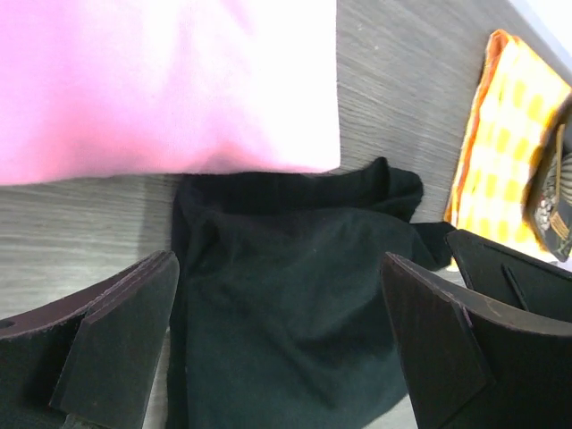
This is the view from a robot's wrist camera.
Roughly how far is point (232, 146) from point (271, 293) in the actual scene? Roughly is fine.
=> 0.09 m
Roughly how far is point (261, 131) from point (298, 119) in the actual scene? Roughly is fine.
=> 0.02 m
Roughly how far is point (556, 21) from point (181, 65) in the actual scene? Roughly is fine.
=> 0.46 m
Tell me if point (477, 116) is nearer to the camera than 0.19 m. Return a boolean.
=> False
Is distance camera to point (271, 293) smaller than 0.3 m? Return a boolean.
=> True
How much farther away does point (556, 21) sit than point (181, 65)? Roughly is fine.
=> 0.24 m
